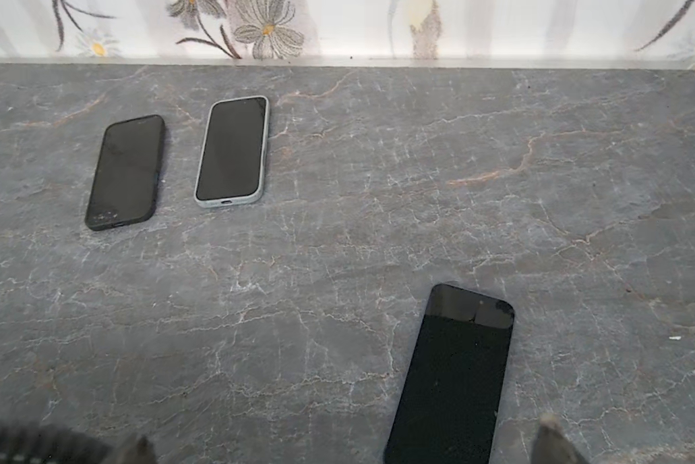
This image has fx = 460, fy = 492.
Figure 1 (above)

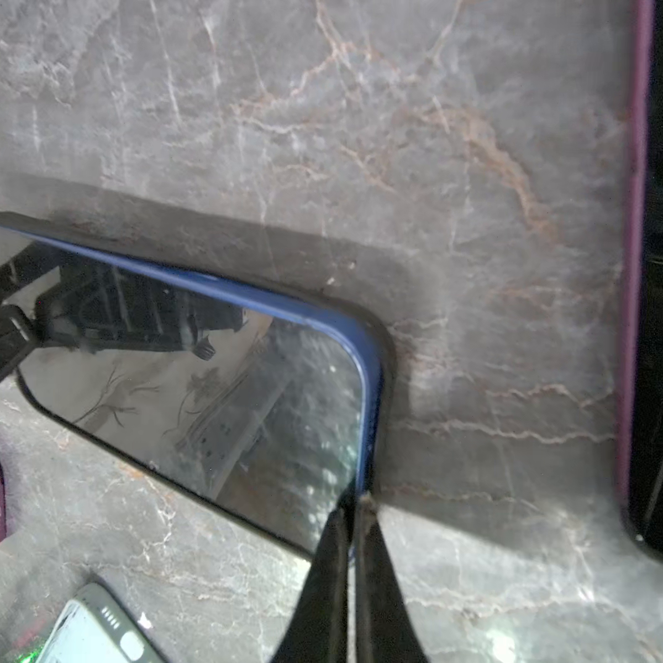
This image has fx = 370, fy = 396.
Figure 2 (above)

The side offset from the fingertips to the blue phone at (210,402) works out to 1.6 inches to the left.
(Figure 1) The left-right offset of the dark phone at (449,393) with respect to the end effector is 3.4 inches to the right.
